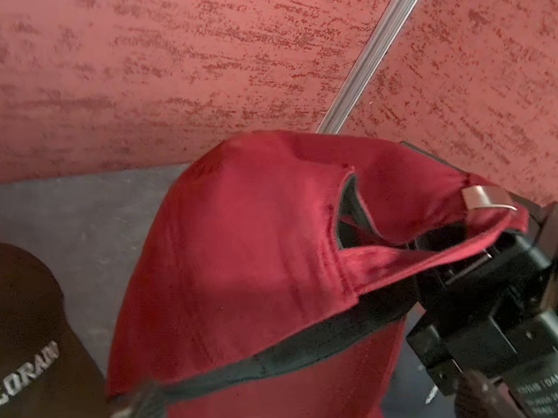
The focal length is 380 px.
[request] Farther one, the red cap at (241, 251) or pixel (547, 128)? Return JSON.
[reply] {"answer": "pixel (547, 128)"}
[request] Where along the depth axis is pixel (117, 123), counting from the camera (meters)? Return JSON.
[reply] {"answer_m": 0.585}
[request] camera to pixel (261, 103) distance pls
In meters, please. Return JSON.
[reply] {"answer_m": 0.724}
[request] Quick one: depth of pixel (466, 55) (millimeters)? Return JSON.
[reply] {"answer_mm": 655}
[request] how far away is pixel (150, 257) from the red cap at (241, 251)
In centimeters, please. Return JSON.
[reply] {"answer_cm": 5.1}
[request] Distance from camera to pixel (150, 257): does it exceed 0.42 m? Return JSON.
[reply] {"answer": false}
